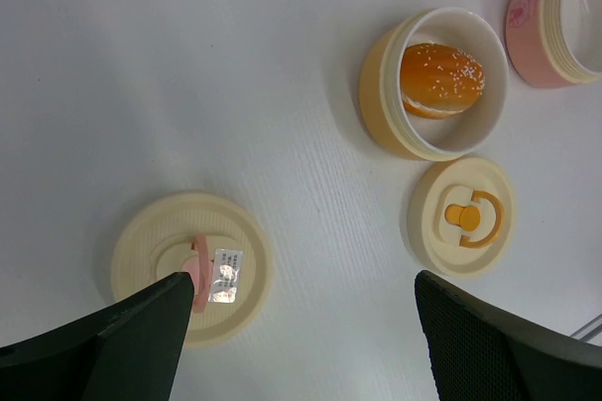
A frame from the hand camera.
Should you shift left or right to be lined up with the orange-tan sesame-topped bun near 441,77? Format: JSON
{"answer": "right"}
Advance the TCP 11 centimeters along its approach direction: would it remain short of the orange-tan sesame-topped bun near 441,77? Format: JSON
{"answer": true}
